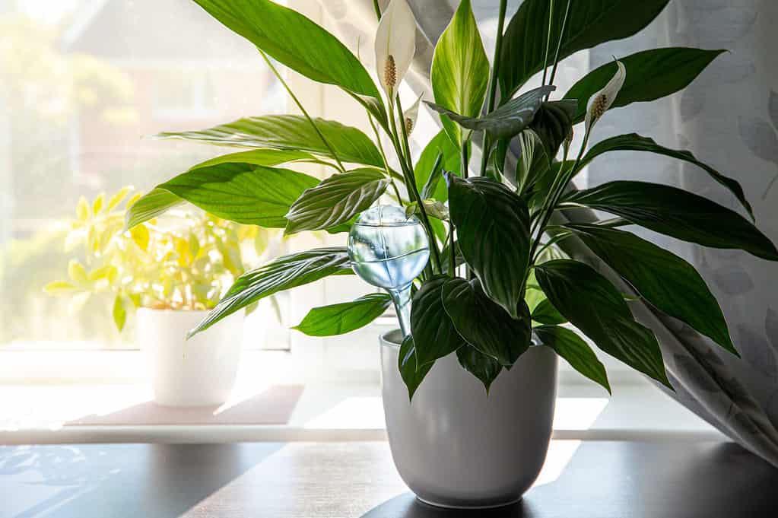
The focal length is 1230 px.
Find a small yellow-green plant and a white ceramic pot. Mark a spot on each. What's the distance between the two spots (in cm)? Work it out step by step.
Small yellow-green plant: pixel (153, 256), depth ≈ 152.8 cm
White ceramic pot: pixel (469, 428), depth ≈ 112.9 cm
Difference in the image plane ≈ 39.9 cm
Depth difference = 152.8 − 112.9 = 39.9 cm
Total distance = √(difference in the image plane² + depth difference²) = √(39.9² + 39.9²) = 56.4 cm
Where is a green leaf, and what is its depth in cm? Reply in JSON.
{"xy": [290, 137], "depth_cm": 114.8}
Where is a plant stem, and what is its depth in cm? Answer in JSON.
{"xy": [304, 111], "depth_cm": 109.5}
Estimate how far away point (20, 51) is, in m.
1.675
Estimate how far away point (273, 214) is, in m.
1.166
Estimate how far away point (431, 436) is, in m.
1.141
